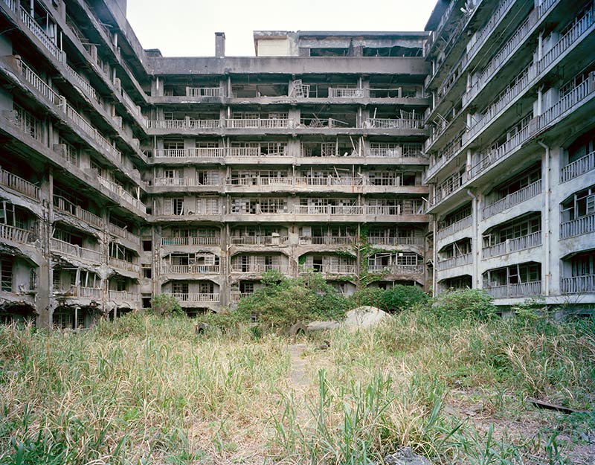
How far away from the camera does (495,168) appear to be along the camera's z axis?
803 inches

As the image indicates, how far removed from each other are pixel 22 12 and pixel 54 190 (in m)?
8.60

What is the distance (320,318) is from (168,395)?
1359 cm

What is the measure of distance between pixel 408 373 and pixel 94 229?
2220 cm

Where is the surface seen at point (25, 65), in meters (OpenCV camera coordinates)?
(-11.84, -7.29, 16.88)

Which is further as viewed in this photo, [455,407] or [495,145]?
[495,145]

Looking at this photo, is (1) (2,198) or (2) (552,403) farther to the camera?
(1) (2,198)

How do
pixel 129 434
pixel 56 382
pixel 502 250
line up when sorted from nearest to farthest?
pixel 129 434
pixel 56 382
pixel 502 250

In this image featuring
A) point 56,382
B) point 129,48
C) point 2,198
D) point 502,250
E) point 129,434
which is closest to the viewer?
point 129,434

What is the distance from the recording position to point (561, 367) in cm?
723

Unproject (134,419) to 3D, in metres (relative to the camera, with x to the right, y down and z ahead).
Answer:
(-2.27, 2.59, 5.38)

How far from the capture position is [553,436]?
174 inches

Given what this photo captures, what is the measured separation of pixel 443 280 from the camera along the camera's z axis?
29.0 metres

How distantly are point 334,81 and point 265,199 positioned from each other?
11582 millimetres

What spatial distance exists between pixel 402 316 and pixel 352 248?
16.3 meters

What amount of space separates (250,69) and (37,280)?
72.8 ft

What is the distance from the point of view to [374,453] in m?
4.55

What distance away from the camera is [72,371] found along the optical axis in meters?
6.88

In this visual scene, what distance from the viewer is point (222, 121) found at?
31.3 m

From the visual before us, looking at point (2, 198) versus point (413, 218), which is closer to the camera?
point (2, 198)

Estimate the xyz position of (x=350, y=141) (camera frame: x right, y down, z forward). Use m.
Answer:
(4.45, -7.59, 32.41)

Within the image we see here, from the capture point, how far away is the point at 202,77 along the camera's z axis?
31.8 meters

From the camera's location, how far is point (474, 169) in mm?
23375
